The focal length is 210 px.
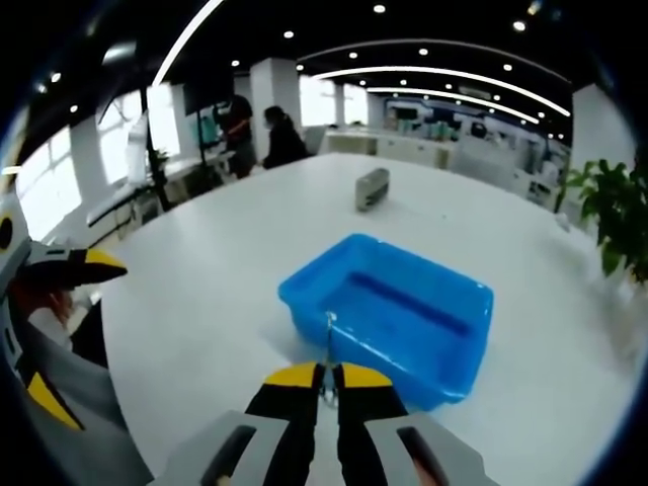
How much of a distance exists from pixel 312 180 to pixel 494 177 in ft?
3.96

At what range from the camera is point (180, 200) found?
195.0cm

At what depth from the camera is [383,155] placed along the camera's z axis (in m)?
2.28

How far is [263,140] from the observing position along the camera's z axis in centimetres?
308.7

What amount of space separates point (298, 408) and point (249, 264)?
260mm

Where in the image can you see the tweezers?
[328,350]

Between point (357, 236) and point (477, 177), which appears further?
point (477, 177)

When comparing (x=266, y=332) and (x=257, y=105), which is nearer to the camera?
(x=266, y=332)

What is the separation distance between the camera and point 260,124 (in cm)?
293.9

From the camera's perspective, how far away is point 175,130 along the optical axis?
257.1 cm

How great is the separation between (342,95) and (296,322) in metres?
5.80

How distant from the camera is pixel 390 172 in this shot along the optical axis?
27.49 inches

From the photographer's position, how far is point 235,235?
0.37m

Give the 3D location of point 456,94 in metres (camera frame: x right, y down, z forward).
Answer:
(2.975, -3.732, 3.173)

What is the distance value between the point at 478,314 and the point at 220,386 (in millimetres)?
256

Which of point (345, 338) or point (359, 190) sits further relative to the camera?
point (359, 190)

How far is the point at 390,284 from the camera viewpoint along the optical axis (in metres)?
0.23

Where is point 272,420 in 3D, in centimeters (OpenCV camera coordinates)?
(-1.7, 5.1, 5.1)
